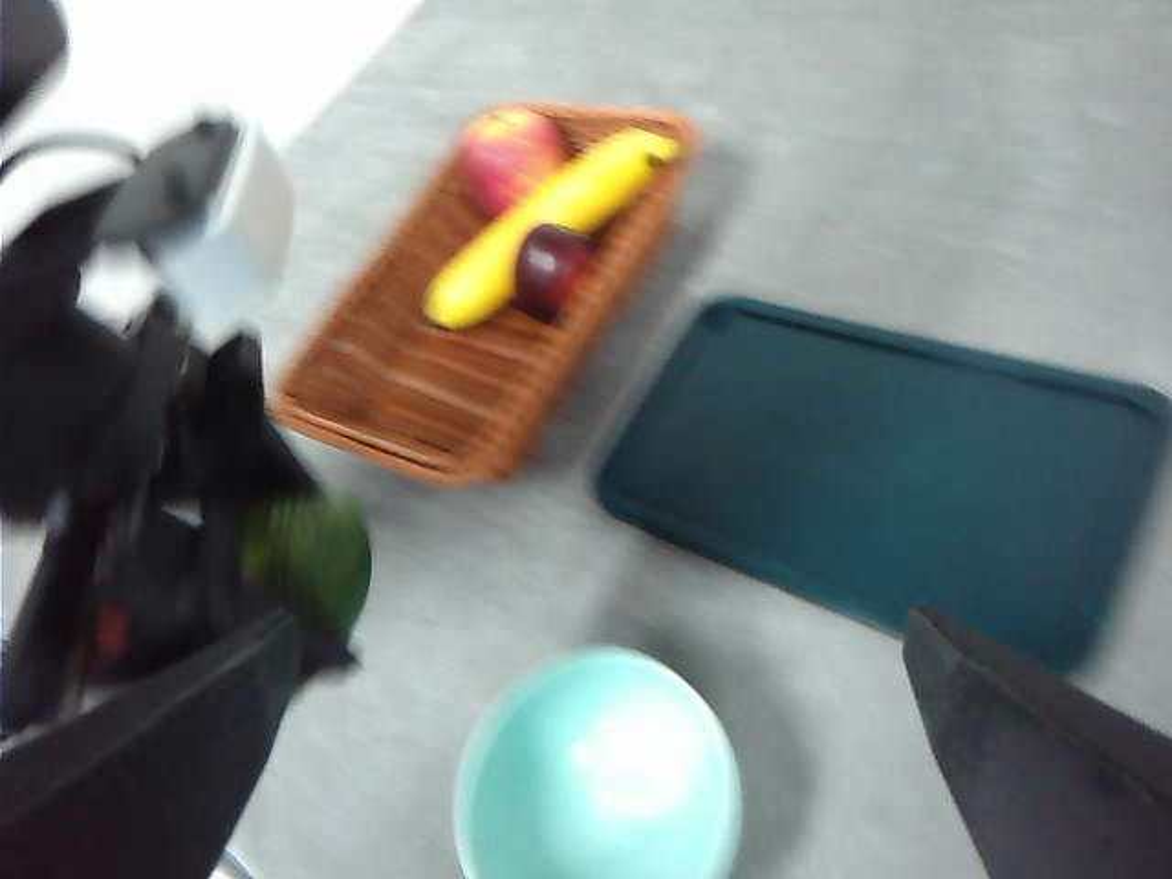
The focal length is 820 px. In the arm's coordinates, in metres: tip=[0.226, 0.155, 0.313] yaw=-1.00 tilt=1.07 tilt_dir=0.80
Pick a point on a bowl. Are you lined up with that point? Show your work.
Bowl: at (599, 770)
Spot straight below the gripper: below the picture
Error right in the picture ≈ -0.115 m
Error up in the picture ≈ 0.065 m
Picture right, in the arm's axes = (cos(yaw), sin(yaw)) = (cos(-1.00), sin(-1.00)) = (0.540, -0.841)
Picture up, in the arm's axes = (-sin(yaw), cos(yaw)) = (0.841, 0.540)
Move = error right × picture right + error up × picture up = -0.115 × (0.540, -0.841) + 0.065 × (0.841, 0.540) = (-0.007, 0.132) m
Target = tip + move = (0.226, 0.155) + (-0.007, 0.132) = (0.219, 0.287) m
Length of the move = √((-0.007)² + 0.132²) = 0.132 m
Lined up (within 0.02 m)? 0.132 ≥ 0.02, so no
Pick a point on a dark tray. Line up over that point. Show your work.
Dark tray: at (872, 471)
Spot straight below the gripper: below the picture
Error right in the picture ≈ 0.041 m
Error up in the picture ≈ 0.197 m
Picture right, in the arm's axes = (cos(yaw), sin(yaw)) = (cos(-1.00), sin(-1.00)) = (0.540, -0.841)
Picture up, in the arm's axes = (-sin(yaw), cos(yaw)) = (0.841, 0.540)
Move = error right × picture right + error up × picture up = 0.041 × (0.540, -0.841) + 0.197 × (0.841, 0.540) = (0.188, 0.072) m
Target = tip + move = (0.226, 0.155) + (0.188, 0.072) = (0.414, 0.227) m
Length of the move = √(0.188² + 0.072²) = 0.201 m
Lined up before moving (within 0.02 m)? 0.201 ≥ 0.02, so no
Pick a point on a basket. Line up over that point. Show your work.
Basket: at (445, 407)
Spot straight below the gripper: below the picture
Error right in the picture ≈ -0.215 m
Error up in the picture ≈ 0.301 m
Picture right, in the arm's axes = (cos(yaw), sin(yaw)) = (cos(-1.00), sin(-1.00)) = (0.540, -0.841)
Picture up, in the arm's axes = (-sin(yaw), cos(yaw)) = (0.841, 0.540)
Move = error right × picture right + error up × picture up = -0.215 × (0.540, -0.841) + 0.301 × (0.841, 0.540) = (0.137, 0.343) m
Target = tip + move = (0.226, 0.155) + (0.137, 0.343) = (0.363, 0.498) m
Length of the move = √(0.137² + 0.343²) = 0.369 m
Lined up before moving (within 0.02 m)? 0.369 ≥ 0.02, so no
